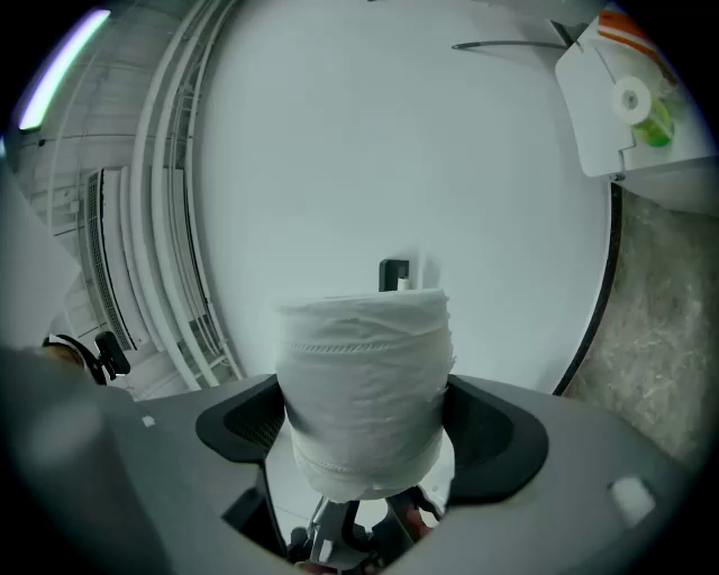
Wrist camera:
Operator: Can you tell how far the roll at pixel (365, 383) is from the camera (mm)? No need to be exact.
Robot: 68
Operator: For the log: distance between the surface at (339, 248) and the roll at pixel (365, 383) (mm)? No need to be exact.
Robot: 608
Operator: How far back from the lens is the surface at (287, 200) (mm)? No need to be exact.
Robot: 627
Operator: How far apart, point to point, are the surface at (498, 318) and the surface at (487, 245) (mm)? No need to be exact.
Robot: 278
